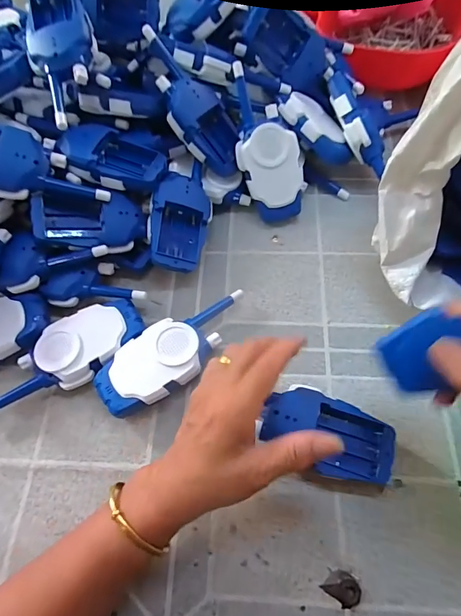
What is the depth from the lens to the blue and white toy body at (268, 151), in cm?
41.5
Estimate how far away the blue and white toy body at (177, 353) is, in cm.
36.3
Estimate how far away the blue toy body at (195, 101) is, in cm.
41.0
